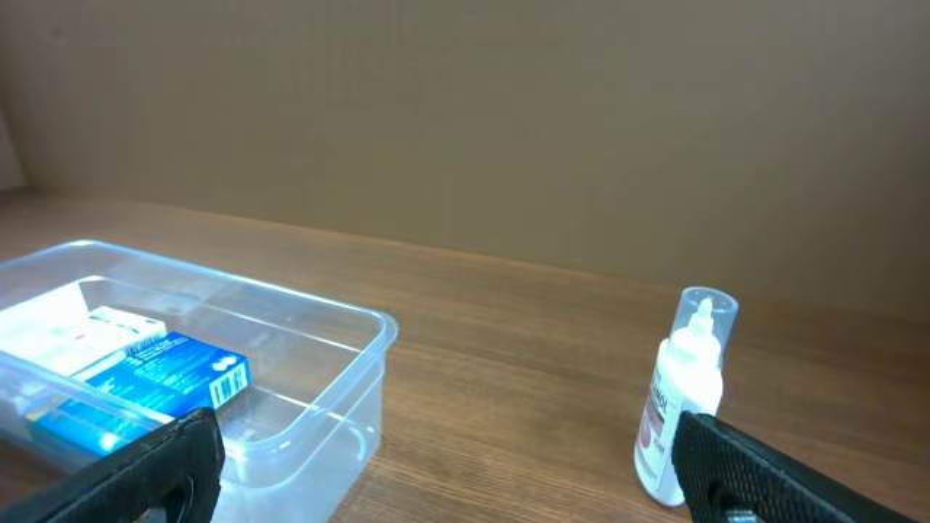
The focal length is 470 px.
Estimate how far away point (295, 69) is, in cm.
63.3
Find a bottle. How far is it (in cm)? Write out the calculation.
Location: (686, 390)
Edge pixels: (652, 388), (718, 404)
Apparent size = sqrt((718 - 652)**2 + (404 - 388)**2) = 68 px
Physical size ~ 3.8 cm
Depth = focal length * physical size / apparent size = 470 * 3.8 / 68 = 26.3 cm
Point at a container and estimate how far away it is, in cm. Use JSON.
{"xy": [301, 420], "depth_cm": 21.6}
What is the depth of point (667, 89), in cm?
51.5
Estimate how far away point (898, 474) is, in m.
0.334
